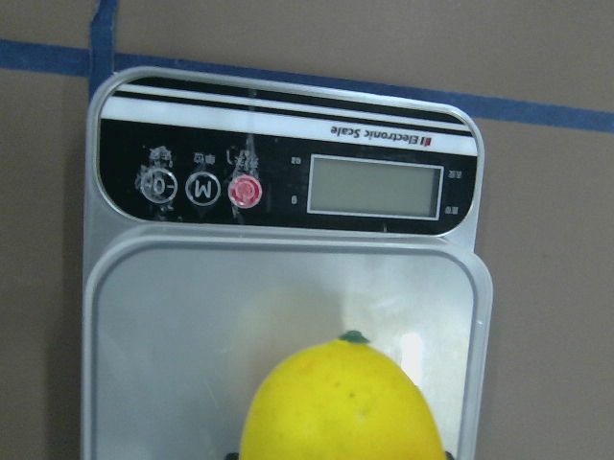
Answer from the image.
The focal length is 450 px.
Find which of point (579, 131) and the blank display at (377, 187) lies farther from the camera.
That would be point (579, 131).
Find which of point (516, 346) and point (341, 207) lies farther from the camera.
That would be point (516, 346).
Find which of point (33, 224) and point (474, 86) lies farther from the camera.
That would be point (474, 86).
Find the depth of point (577, 443).
24.5 cm from the camera.
Looking at this photo, what's the depth of point (505, 381)?
Maybe 22.7 cm.
distance from point (341, 207) to the blank display at (377, 187)?
About 1.8 cm, straight-line.
